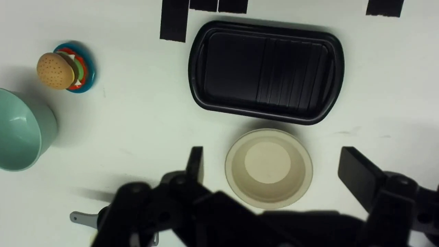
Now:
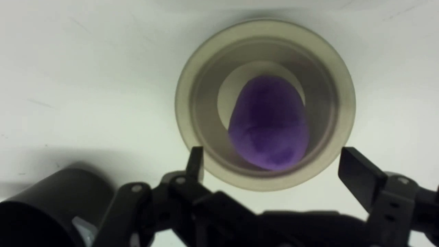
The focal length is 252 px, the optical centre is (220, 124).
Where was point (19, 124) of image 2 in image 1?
[113, 161]
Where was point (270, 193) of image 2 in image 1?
hidden
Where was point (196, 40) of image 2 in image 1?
[216, 136]
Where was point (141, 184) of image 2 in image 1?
on the gripper
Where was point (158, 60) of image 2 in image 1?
[196, 142]
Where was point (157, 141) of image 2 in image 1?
hidden
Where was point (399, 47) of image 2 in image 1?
[312, 155]
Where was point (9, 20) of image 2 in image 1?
[121, 112]
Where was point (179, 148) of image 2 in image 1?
hidden
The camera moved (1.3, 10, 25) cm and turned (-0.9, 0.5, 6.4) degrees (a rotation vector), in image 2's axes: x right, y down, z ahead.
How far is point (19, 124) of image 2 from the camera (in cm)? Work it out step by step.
Same point in image 1: (113, 161)
Lens distortion: small
Corrected for the turn = (113, 161) rotated by (0.9, -0.5, -6.4) degrees = (115, 169)
Disparity in x = 115 - 19 = 96 px
Pixels from centre = 115 - 220 = -105 px
Depth = (focal length * move right - pixels from centre * move ahead) / disparity = (252 * 1.3 - (-105) * 25) / 96 = (327.6 - (-2625)) / 96 = 2952.6 / 96 = 30.8 cm
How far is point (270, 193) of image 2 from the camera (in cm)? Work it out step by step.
Same point in image 1: hidden, so can't triangulate
Depth by eye: about 29.0 cm
